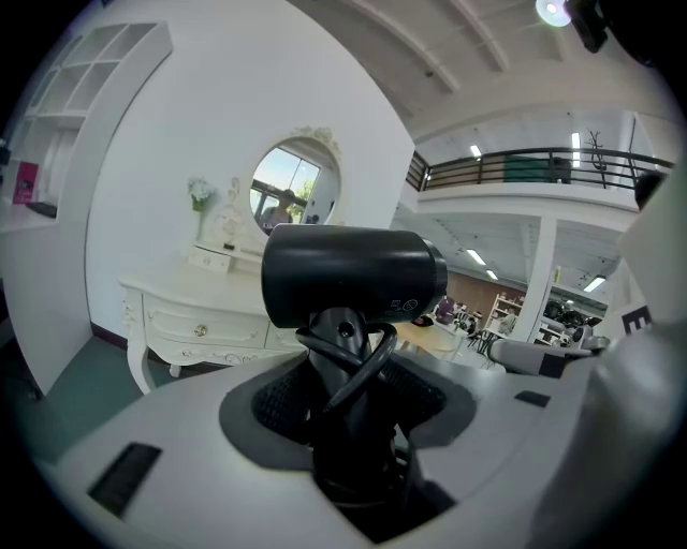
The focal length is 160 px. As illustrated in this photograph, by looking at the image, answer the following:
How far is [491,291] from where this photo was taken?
15.629 ft

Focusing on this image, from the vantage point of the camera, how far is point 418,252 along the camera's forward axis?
0.109 m

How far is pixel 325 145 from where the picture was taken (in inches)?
28.80

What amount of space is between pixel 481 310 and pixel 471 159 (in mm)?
5087

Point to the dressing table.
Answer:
(177, 303)

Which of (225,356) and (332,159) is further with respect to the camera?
(332,159)

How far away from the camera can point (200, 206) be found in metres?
0.543

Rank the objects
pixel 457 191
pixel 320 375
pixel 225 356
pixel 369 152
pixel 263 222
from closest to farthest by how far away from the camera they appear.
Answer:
pixel 320 375
pixel 225 356
pixel 263 222
pixel 369 152
pixel 457 191

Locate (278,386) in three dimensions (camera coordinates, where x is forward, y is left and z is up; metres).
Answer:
(0.071, 0.035, -0.060)

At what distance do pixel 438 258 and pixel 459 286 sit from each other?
6.612m

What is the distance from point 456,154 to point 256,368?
15.202 ft

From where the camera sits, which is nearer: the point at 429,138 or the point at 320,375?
the point at 320,375

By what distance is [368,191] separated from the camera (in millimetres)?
966

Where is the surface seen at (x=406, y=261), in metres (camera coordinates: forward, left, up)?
(0.105, -0.041, 0.008)

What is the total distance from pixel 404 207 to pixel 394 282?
3702 mm

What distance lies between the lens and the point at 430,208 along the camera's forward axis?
309.5cm

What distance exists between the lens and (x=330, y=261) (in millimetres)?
99

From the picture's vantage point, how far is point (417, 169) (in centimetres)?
313.9
